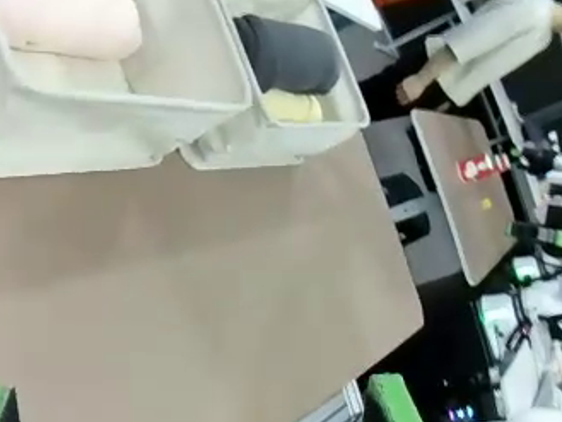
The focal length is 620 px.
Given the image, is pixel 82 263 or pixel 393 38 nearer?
pixel 82 263

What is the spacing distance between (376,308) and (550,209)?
0.375 metres

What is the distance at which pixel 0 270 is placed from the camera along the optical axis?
43.6 centimetres

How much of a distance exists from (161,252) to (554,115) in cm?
401.6

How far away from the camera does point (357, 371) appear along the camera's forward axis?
0.858 m

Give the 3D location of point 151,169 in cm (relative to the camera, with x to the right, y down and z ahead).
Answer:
(-13.3, -4.3, 62.6)

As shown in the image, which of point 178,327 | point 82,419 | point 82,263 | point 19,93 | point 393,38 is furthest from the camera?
point 393,38

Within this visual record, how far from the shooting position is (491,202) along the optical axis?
254.0 centimetres

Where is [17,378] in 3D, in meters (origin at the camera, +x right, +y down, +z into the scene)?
(-0.192, 0.125, 0.417)

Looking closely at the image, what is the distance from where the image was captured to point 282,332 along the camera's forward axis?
2.382ft

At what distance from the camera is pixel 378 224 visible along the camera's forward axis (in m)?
1.093

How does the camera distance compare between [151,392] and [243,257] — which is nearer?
[151,392]

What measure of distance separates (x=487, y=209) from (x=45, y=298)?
2.253 metres

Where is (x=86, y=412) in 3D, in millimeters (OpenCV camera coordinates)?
(-152, 161, 458)

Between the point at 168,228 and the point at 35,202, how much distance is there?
16.1 centimetres

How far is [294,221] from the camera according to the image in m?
0.841

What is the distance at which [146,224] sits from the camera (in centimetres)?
59.1

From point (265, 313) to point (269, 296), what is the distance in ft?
0.078

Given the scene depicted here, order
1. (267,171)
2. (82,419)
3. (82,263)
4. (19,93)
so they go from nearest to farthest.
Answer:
(19,93) < (82,419) < (82,263) < (267,171)

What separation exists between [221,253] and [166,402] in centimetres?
19.3

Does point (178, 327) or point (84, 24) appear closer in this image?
point (84, 24)

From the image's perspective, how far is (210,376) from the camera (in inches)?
23.50

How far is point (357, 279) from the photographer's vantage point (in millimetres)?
948
